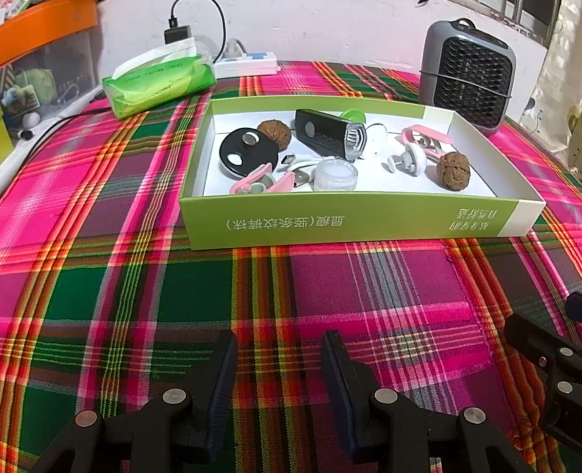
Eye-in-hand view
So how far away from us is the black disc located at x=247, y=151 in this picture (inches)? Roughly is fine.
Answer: about 8 inches
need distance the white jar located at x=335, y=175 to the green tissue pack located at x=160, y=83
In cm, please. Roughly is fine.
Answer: about 27 centimetres
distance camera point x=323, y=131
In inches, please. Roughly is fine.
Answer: about 8 inches
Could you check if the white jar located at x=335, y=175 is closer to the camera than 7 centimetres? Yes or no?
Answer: no
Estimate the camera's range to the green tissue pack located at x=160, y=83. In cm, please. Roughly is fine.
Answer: about 31 centimetres
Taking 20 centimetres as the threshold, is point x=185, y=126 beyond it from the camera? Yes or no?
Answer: yes
